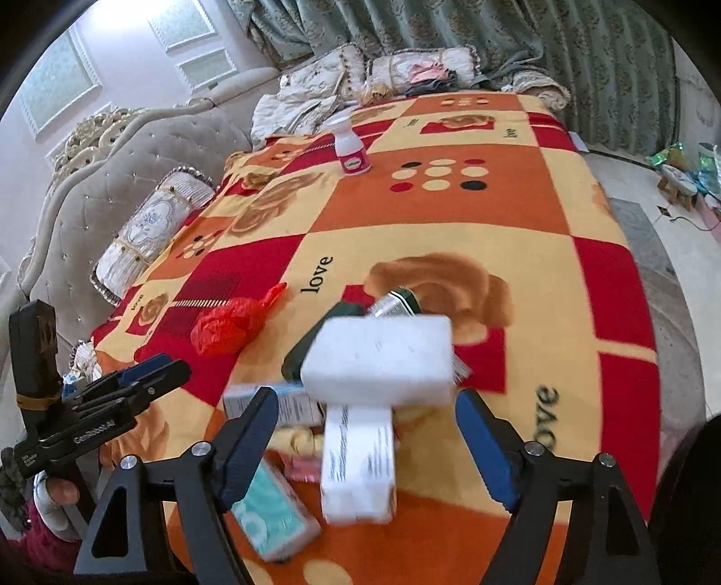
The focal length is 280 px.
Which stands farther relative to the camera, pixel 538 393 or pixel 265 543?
pixel 538 393

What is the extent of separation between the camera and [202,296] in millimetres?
392

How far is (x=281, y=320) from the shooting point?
0.973 feet

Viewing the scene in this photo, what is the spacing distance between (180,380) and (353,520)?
0.158 metres

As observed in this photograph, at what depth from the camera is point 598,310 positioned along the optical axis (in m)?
0.178

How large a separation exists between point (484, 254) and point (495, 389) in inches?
5.48

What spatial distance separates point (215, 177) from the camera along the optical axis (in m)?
1.120

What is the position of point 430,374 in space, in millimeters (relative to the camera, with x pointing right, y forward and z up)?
(36, 143, -29)

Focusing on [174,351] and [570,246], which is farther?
[174,351]

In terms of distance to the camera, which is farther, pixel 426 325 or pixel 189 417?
pixel 189 417

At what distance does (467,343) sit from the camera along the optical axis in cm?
21.1

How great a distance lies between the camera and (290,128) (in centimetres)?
124.1

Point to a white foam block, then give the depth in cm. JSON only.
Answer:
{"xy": [378, 355], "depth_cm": 16.0}

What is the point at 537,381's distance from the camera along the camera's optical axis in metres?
0.172

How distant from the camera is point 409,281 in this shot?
0.874ft

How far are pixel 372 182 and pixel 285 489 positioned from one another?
16.70 inches

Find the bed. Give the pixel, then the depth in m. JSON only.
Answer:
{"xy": [450, 202], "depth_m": 0.315}

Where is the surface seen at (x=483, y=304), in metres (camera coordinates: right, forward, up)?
(0.104, 0.224, 0.013)

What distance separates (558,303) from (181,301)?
53.3cm
